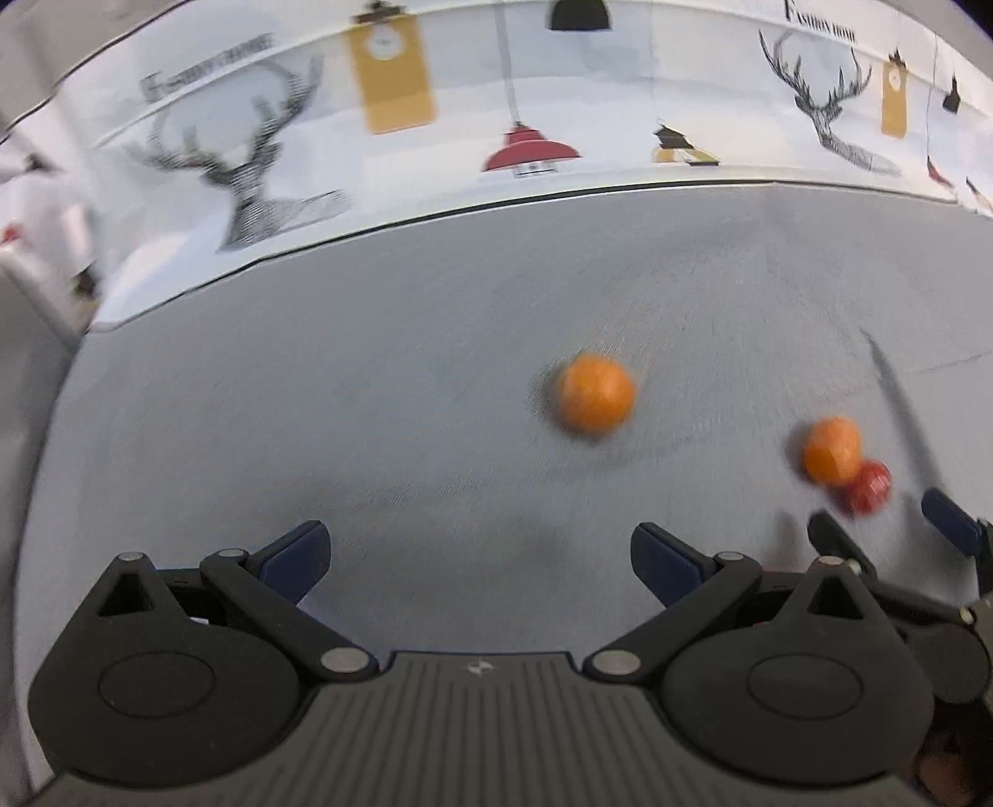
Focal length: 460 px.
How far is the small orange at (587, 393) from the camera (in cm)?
23.0
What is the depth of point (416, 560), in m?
0.210
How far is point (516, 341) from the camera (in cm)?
26.1
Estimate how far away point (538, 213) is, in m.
0.310
